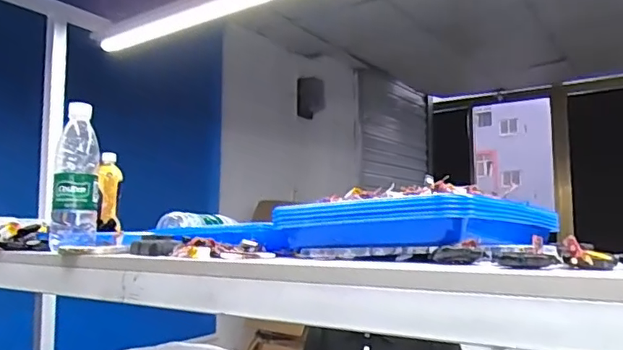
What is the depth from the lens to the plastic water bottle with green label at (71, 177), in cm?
84.1
